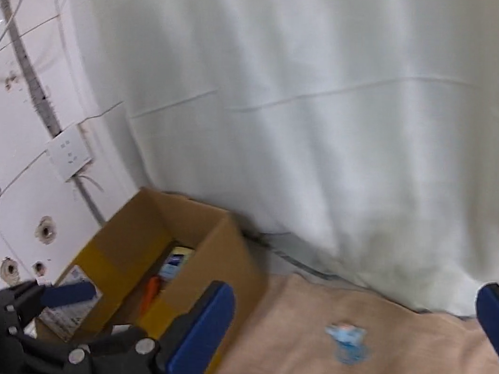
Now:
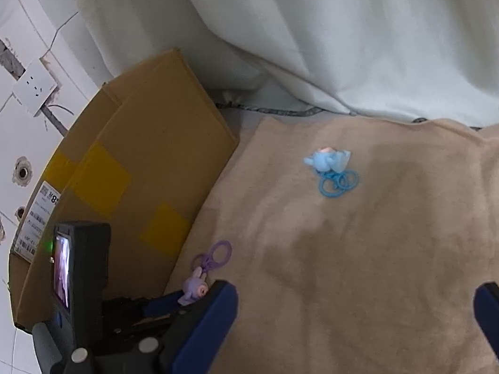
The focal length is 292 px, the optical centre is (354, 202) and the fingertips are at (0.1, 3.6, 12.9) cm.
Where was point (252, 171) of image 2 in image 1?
[280, 322]
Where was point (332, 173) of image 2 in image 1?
[348, 344]
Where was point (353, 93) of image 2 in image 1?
[370, 275]
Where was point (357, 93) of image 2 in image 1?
[374, 276]
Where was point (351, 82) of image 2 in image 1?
[371, 268]
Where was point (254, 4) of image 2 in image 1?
[303, 201]
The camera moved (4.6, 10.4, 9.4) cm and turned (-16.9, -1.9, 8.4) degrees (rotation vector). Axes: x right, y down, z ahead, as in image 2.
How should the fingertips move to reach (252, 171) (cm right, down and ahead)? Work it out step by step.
In image 1: (280, 322)
Lens distortion: too large to triangulate
Depth ≈ 32.2 cm
Right of the camera ≈ -11.8 cm
Down from the camera ≈ -3.6 cm
From the fingertips = (right, down, depth) − fingertips = (-11.8, -3.6, 32.2) − (0.1, 3.6, 12.9) = (-11.9, -7.2, 19.3) cm
Is that point where the fingertips would close? no
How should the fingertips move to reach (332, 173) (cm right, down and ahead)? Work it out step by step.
In image 1: (348, 344)
Lens distortion: too large to triangulate
Depth ≈ 29.5 cm
Right of the camera = (x − centre x) × depth ÷ focal length = (332 − 354) × 29.5 ÷ 292 = -2.2 cm
Down from the camera = (y − centre y) × depth ÷ focal length = (173 − 202) × 29.5 ÷ 292 = -2.9 cm
From the fingertips = (right, down, depth) − fingertips = (-2.2, -2.9, 29.5) − (0.1, 3.6, 12.9) = (-2.3, -6.5, 16.6) cm
Is that point where the fingertips would close? no
